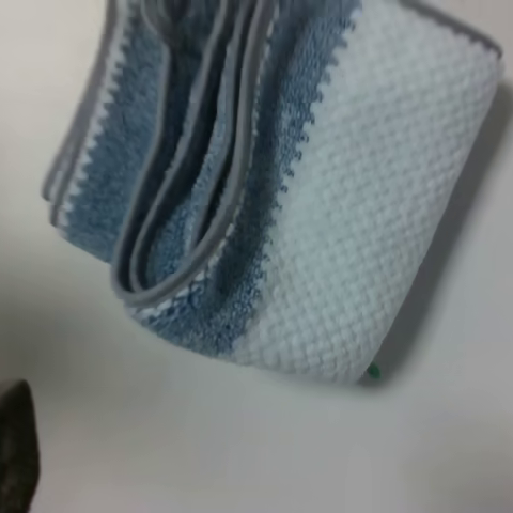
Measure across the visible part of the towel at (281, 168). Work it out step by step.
Real size ≈ 17.7 cm
Edge pixels: (82, 100), (437, 222)
Apparent size = √((437 − 82)² + (222 − 100)²) = 375 px
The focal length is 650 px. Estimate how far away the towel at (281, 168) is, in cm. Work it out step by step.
Distance = focal length × real size / apparent size = 650 × 17.7 / 375 = 30.7 cm
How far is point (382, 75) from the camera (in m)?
0.288
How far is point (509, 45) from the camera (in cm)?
34.8
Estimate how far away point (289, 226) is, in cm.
29.0
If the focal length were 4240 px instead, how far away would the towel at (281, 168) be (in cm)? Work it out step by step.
Distance = focal length × real size / apparent size = 4240 × 17.7 / 375 = 200.1 cm
